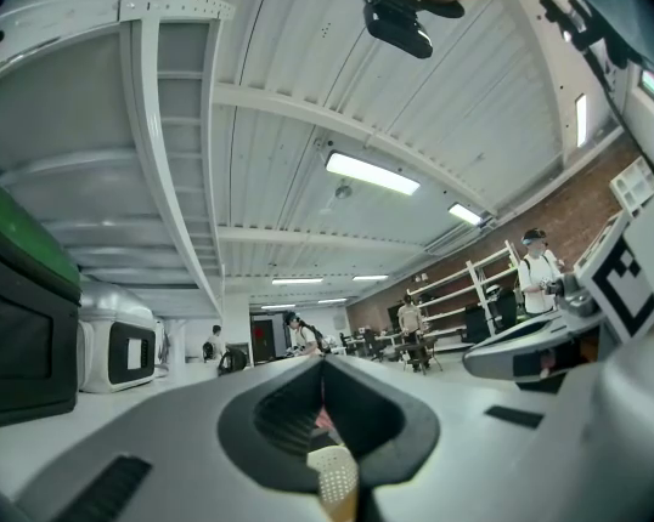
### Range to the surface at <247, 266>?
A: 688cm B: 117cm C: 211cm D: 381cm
D: 381cm

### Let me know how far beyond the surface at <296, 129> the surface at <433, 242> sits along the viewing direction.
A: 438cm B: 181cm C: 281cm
C: 281cm

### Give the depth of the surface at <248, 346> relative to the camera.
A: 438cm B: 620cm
A: 438cm

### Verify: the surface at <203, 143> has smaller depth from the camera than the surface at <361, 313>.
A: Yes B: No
A: Yes

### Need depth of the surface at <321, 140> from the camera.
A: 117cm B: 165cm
B: 165cm

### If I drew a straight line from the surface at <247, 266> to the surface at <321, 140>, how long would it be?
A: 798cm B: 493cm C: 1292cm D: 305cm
D: 305cm

